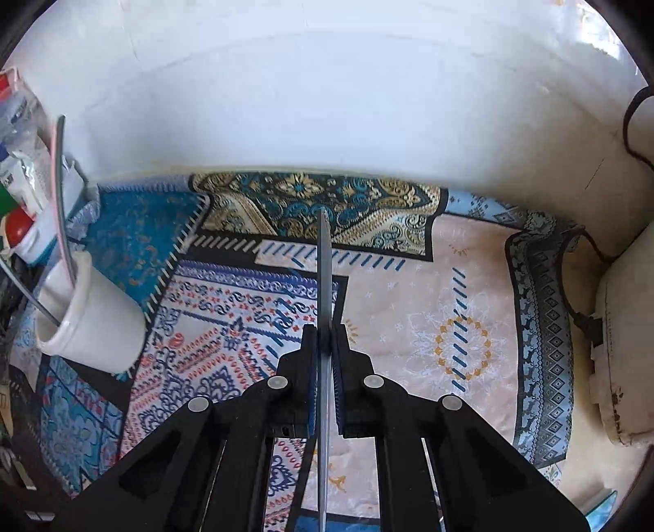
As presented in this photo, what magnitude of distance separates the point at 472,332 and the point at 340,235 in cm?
18.8

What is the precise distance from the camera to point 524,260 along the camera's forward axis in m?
0.256

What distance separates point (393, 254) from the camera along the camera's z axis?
28.2cm

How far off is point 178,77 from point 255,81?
3.94 inches

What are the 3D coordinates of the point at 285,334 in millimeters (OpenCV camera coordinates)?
(-34, 63, 242)

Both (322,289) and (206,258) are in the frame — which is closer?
(322,289)

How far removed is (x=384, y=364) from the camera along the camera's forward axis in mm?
219

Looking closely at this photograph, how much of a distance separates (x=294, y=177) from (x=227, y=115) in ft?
0.361

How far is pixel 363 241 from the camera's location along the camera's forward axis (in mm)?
294

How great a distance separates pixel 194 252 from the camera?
0.304 meters

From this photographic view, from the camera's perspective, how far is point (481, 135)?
17.6 centimetres

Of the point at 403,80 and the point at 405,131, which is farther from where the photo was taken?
the point at 405,131

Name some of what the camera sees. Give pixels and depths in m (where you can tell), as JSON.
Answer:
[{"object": "patterned cloth", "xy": [450, 311], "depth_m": 0.239}, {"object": "white holder cup", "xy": [88, 323]}, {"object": "flat grey utensil handle", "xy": [325, 278], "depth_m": 0.133}, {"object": "grey stick", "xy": [60, 192]}]

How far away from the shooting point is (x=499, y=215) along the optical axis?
9.22 inches

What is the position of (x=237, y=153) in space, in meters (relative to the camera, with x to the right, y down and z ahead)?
(-0.100, -0.143, 0.274)

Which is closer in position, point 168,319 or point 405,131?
point 405,131

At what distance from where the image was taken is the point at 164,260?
30.3cm

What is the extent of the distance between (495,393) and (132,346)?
15.41 inches
